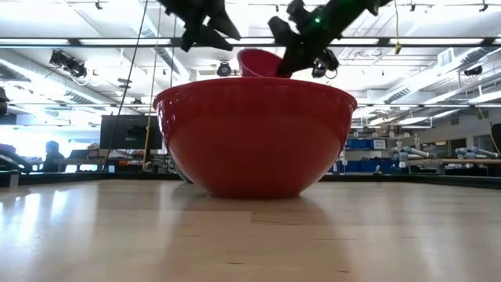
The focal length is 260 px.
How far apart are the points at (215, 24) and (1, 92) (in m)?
0.37
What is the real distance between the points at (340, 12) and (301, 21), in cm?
7.6
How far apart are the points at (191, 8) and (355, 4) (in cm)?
28.7
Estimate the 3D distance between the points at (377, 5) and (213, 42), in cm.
31.0
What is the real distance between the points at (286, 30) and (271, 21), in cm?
4.0
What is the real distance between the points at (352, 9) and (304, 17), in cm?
8.8
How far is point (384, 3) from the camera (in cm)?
45.5
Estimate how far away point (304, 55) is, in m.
0.52
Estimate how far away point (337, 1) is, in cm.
42.8
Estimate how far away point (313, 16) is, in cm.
47.4
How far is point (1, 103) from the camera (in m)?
0.41
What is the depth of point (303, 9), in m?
0.48
